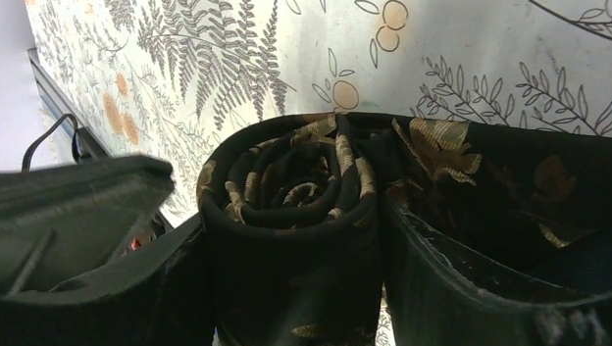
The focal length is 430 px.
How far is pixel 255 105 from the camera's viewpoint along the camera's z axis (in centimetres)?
20.3

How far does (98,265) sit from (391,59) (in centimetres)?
11.8

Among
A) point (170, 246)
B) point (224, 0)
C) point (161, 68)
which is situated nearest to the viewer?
point (170, 246)

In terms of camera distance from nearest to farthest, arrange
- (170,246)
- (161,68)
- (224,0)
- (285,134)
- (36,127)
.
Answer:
(170,246)
(285,134)
(224,0)
(161,68)
(36,127)

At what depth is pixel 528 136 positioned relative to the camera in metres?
0.11

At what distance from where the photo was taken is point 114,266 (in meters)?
0.09

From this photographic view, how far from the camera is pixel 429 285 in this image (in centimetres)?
8.9

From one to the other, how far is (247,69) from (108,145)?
0.29 m

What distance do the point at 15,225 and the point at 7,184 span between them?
15 mm

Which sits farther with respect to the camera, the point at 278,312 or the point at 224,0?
the point at 224,0

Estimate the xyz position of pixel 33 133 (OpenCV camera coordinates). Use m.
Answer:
(-0.418, -0.061, 0.647)

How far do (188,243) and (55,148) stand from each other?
0.65m

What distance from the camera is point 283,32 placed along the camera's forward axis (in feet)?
0.56

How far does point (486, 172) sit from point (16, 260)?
14.0 centimetres

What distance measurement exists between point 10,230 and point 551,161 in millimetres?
146

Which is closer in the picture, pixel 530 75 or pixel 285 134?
pixel 530 75

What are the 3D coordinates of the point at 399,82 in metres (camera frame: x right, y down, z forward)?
(0.030, -0.029, 0.136)

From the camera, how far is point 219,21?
201 millimetres

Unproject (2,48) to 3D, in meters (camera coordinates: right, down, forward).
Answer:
(-0.408, -0.168, 0.559)

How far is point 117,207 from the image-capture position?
0.414 ft

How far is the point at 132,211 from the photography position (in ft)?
0.42

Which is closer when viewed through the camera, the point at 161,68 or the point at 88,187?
the point at 88,187

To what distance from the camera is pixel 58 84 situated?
513mm
